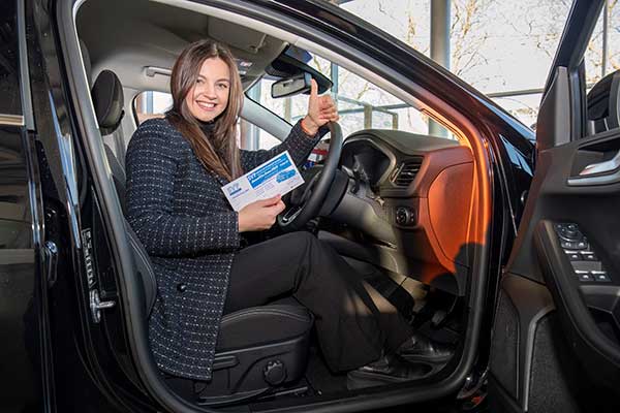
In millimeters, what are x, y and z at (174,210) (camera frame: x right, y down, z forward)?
(-367, 10, 1373)

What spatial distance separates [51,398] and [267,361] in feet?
1.80

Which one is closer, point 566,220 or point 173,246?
point 566,220

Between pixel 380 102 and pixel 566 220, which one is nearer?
pixel 566 220

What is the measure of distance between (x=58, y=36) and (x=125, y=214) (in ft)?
1.55

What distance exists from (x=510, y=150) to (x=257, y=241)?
35.4 inches

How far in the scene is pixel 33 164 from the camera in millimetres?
924

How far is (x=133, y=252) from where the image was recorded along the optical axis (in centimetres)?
111

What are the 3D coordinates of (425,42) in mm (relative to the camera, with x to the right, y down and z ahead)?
(1231, -1750, 5430)

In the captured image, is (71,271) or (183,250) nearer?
(71,271)

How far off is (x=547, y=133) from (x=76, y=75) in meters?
1.00

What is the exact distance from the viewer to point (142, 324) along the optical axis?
3.52ft

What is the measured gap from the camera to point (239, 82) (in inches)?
62.7

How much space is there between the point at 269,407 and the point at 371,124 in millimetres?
4246

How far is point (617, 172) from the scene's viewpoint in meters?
0.83

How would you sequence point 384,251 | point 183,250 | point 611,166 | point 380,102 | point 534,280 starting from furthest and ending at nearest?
point 380,102, point 384,251, point 183,250, point 534,280, point 611,166

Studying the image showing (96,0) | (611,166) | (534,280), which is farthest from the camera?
(96,0)

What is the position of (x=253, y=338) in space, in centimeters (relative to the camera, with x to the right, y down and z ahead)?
(-15, 34, 131)

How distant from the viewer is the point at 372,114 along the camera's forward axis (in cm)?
510

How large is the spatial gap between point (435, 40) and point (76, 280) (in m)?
4.67

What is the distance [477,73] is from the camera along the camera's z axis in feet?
16.1

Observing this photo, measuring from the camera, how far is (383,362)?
1456mm

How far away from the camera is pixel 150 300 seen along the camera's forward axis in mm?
1167
